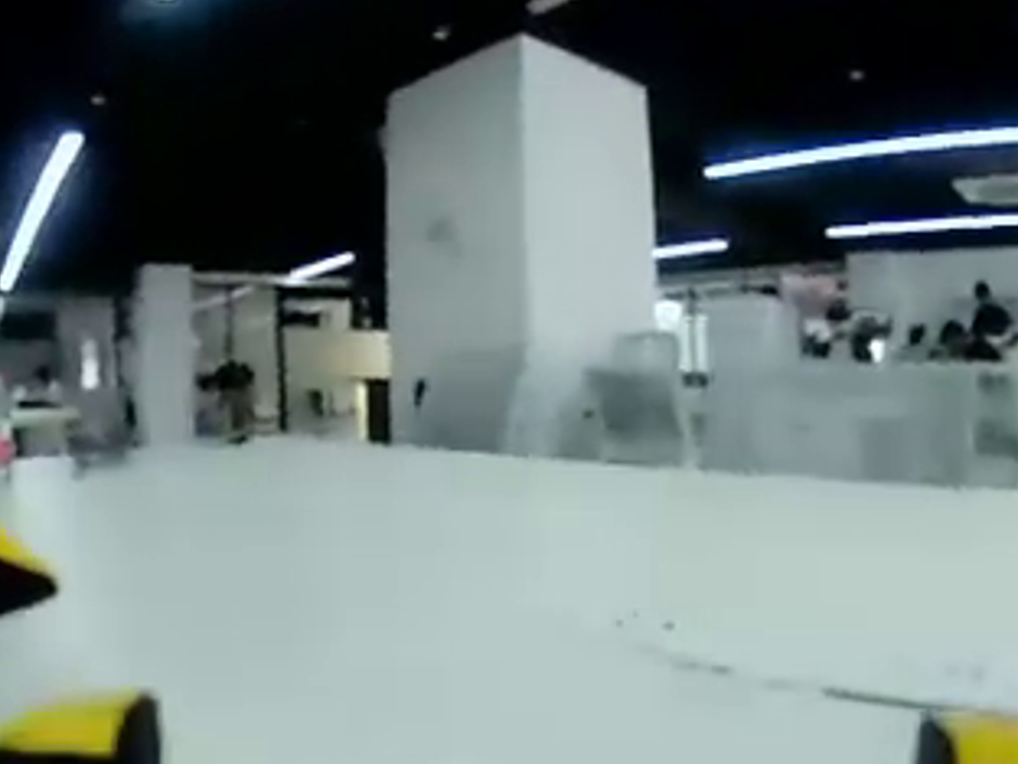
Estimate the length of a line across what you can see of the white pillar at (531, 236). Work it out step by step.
True span ≈ 123.5 cm
Endpoints: (391, 239), (655, 234)
Span in pixels = sqrt((655 - 391)^2 + (239 - 234)^2) = 264 px
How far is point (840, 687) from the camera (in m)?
0.310
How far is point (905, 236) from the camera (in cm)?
465.0
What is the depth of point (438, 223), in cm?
293.9
